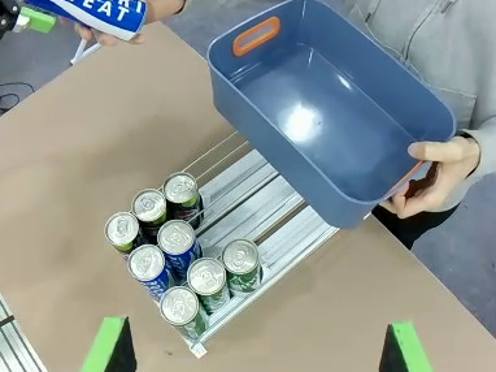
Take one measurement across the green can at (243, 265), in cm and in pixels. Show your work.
True size ≈ 4.7 cm
Edge pixels: (226, 270), (260, 262)
Size in the image = √((260 − 226)² + (270 − 262)²) = 35 px
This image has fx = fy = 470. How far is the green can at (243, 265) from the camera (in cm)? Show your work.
Distance from the camera = focal length × true size ÷ size in the image = 470 × 4.7 ÷ 35 = 63.1 cm
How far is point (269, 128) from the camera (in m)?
0.530
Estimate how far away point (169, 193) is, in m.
0.686
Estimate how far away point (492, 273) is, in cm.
165.2
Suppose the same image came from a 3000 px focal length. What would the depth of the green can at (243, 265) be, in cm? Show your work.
Distance from the camera = focal length × true size ÷ size in the image = 3000 × 4.7 ÷ 35 = 402.9 cm
